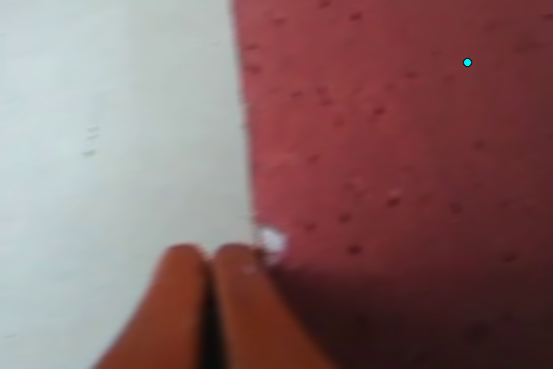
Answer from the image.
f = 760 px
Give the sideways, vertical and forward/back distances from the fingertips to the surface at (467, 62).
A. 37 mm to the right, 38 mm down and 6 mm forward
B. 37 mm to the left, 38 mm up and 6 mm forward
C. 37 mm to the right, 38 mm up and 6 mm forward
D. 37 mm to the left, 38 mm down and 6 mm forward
C. 37 mm to the right, 38 mm up and 6 mm forward
